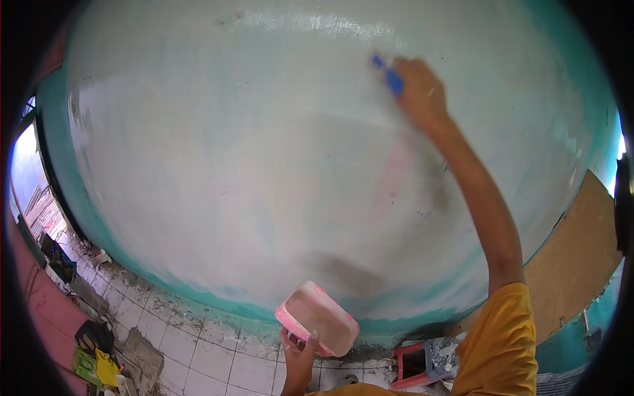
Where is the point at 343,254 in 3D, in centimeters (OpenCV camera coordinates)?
(7.7, 17.1, 68.1)

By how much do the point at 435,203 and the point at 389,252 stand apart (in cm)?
23.3

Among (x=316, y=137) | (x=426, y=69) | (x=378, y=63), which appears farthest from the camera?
(x=316, y=137)

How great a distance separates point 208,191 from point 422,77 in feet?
1.963

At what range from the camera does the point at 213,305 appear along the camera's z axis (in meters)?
1.214

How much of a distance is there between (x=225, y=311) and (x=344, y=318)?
4.074 ft

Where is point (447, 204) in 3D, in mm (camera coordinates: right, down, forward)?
(363, -1, 503)

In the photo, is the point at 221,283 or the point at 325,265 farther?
the point at 221,283

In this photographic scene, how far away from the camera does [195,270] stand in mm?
878

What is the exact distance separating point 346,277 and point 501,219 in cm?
65.2

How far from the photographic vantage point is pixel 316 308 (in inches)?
18.06

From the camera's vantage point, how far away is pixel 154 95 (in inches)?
15.62

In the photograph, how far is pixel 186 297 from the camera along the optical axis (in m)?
1.221

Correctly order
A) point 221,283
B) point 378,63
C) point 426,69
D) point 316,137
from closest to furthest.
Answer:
point 426,69, point 378,63, point 316,137, point 221,283

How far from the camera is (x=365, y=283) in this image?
0.794m

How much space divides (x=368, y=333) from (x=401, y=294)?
2.286ft

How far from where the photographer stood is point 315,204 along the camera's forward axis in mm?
551

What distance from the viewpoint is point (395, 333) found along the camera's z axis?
1.284 meters

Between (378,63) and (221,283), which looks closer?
(378,63)

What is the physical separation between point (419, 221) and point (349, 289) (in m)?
0.471

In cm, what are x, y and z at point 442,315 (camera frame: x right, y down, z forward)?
(84.6, 77.4, 107.3)

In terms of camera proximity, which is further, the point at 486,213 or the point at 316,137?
the point at 316,137

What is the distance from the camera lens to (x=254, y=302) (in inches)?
40.22
